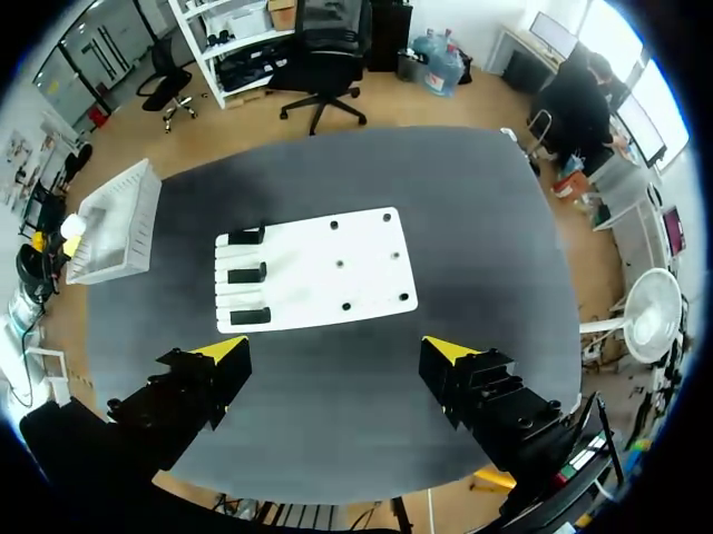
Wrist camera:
Comparing pixel column 445, row 417 with pixel column 487, row 178, the nearer to the camera is pixel column 445, row 417.
From the viewpoint of this photo, pixel column 394, row 185 is 38cm away.
Pixel column 407, row 142 lies at roughly 40cm from the camera.
The estimated depth of pixel column 291, row 88 from the camera is 102cm.
The distance separating pixel column 291, row 88 and pixel column 445, row 417 is roughly 146cm.
